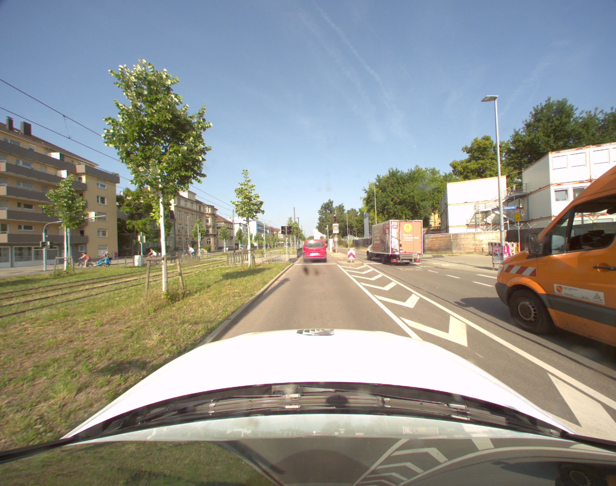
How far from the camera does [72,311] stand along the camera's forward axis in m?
5.71

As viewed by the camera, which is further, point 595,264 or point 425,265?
point 425,265

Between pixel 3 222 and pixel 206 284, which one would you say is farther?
pixel 3 222

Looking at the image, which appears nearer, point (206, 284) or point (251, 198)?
point (206, 284)

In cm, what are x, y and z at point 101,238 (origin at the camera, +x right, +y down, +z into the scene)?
(-3564, -47, 3899)

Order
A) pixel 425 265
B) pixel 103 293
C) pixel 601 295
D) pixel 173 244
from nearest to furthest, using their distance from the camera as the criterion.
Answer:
pixel 601 295 → pixel 103 293 → pixel 425 265 → pixel 173 244

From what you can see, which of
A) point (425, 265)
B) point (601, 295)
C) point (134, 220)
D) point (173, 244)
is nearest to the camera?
point (601, 295)

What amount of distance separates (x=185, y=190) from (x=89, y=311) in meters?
3.79

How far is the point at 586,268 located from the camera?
2.93 m

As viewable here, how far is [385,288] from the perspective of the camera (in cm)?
759

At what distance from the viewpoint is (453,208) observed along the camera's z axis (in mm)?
29689

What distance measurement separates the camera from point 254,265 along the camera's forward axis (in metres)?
14.9

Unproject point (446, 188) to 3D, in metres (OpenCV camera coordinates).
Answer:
(18.57, -7.19, 31.80)

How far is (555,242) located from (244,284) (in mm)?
7735

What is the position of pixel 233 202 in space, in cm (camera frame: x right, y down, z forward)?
(-514, -254, 1494)

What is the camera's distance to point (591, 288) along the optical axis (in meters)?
2.87

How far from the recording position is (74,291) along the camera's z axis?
913 centimetres

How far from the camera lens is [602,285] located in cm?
277

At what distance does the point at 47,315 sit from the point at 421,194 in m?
46.2

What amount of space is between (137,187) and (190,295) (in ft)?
10.3

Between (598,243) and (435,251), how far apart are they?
2326cm

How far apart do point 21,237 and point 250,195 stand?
34.4 m

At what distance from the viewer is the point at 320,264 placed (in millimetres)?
16868
